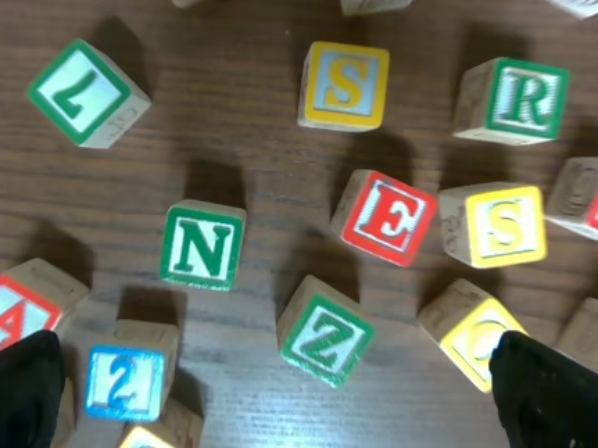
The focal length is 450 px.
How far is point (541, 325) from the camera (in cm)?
21.3
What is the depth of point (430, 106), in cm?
20.3
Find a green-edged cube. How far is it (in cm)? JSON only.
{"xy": [512, 93], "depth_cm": 17.4}
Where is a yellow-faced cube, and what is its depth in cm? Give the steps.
Position in the image: (346, 68)
Edges: (339, 129), (348, 46)
Apparent size = sqrt((348 - 339)^2 + (129 - 46)^2) = 83 px
Physical size ≈ 3.1 cm
Depth = focal length * physical size / apparent size = 450 * 3.1 / 83 = 16.8 cm
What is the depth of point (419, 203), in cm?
17.6
